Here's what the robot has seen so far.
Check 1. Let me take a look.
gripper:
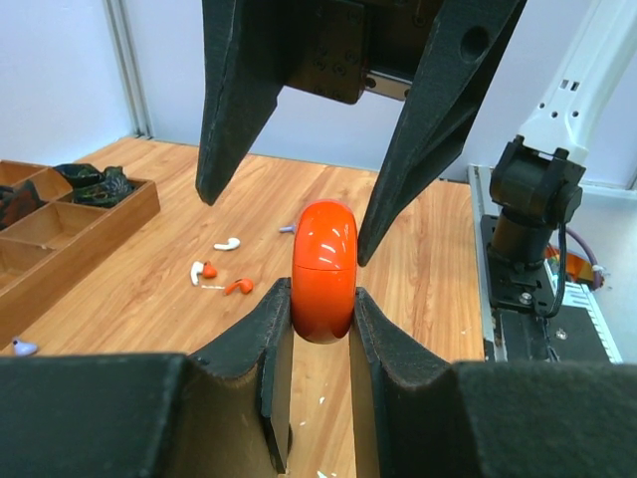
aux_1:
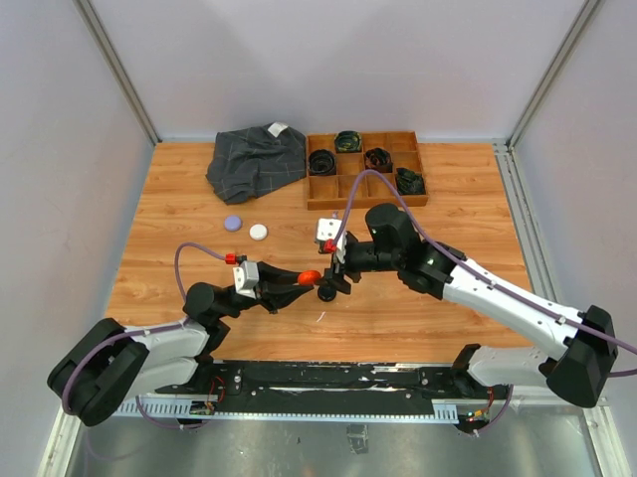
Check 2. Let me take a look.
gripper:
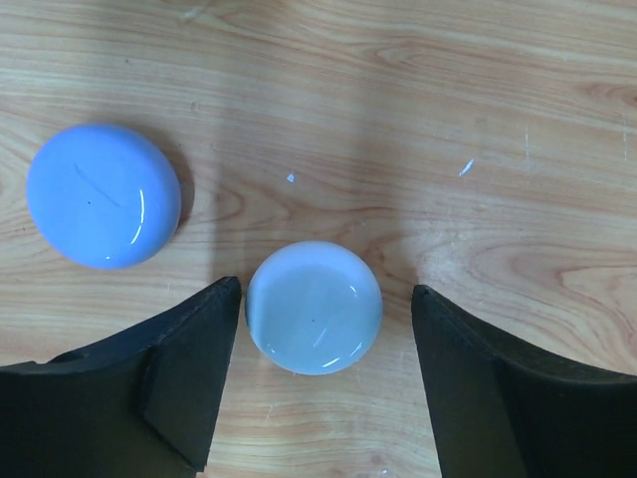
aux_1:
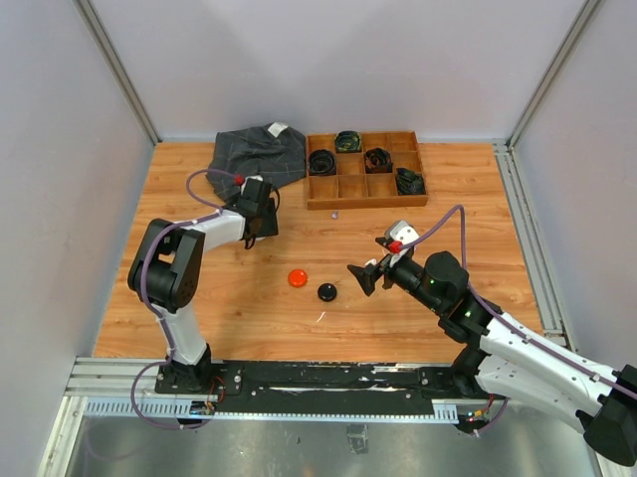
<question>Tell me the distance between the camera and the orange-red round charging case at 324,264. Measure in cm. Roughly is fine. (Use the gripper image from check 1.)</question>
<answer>11</answer>
